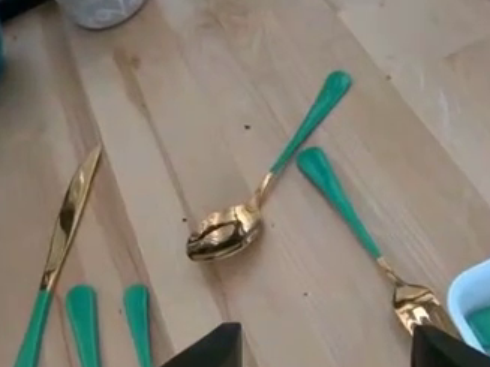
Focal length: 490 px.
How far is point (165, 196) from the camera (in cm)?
38.5
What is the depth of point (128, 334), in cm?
34.1
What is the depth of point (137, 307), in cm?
34.4
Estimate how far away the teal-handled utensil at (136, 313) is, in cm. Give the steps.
Physical size ≈ 5.5 cm
Edge pixels: (135, 285), (139, 361)
Apparent size = sqrt((139 - 135)^2 + (361 - 285)^2) = 76 px
Depth = focal length * physical size / apparent size = 490 * 5.5 / 76 = 35.5 cm
